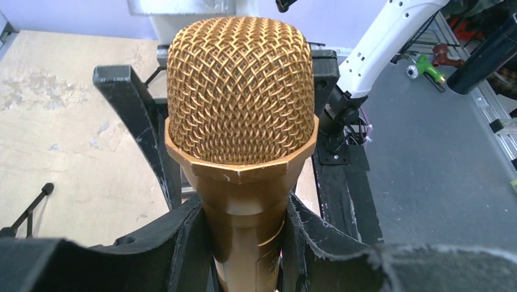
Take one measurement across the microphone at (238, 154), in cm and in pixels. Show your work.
Real size ≈ 4.2 cm
Edges: (169, 154), (311, 154)
Apparent size = 311 − 169 = 142 px
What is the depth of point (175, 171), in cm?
20.3
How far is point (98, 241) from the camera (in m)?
0.436
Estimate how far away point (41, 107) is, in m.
0.547
